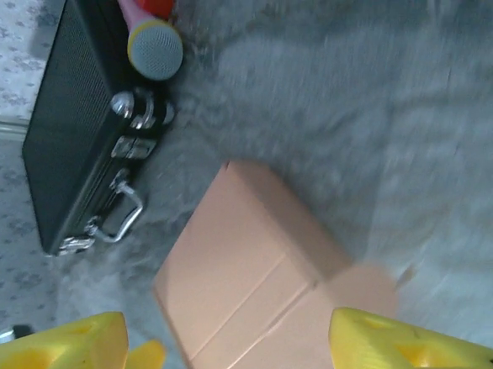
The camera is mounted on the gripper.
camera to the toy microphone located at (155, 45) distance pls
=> About 29.1 centimetres
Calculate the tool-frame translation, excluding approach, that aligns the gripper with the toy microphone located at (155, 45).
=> 6.2 centimetres to the left, 7.4 centimetres up
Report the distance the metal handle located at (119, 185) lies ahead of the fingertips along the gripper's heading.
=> About 26.6 centimetres
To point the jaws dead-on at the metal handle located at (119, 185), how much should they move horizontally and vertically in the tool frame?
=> 11.6 centimetres to the left, 6.5 centimetres down
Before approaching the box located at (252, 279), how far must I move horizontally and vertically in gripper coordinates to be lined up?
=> 1.7 centimetres to the right, 6.0 centimetres down
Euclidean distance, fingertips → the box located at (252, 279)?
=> About 11.5 centimetres
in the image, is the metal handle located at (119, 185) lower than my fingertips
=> No
